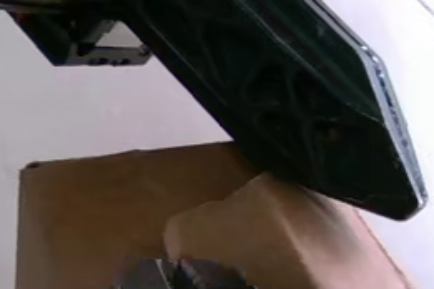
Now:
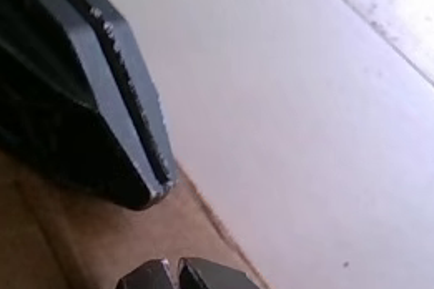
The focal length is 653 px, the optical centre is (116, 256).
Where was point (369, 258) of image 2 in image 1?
out of view
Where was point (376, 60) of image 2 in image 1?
out of view
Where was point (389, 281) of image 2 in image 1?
out of view
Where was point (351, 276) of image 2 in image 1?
out of view
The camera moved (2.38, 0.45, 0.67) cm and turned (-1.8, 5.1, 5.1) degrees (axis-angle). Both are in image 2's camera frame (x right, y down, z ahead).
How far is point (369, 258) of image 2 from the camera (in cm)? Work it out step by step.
In image 1: out of view, so can't triangulate
Depth by eye ≈ 20.4 cm
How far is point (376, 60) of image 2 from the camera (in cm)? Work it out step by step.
In image 1: out of view, so can't triangulate
Depth by eye ≈ 27.0 cm
